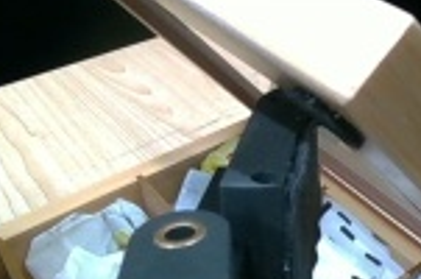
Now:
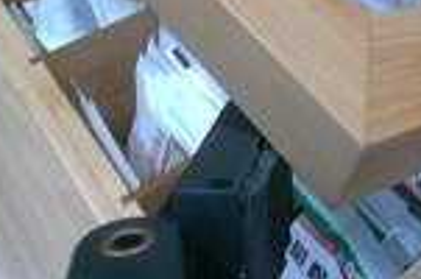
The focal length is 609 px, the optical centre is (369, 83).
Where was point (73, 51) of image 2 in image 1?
out of view
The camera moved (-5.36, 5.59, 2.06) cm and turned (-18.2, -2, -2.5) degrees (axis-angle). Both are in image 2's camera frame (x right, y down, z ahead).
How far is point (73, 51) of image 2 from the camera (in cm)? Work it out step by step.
Match in image 1: out of view, so can't triangulate
Estimated depth ~ 21.6 cm
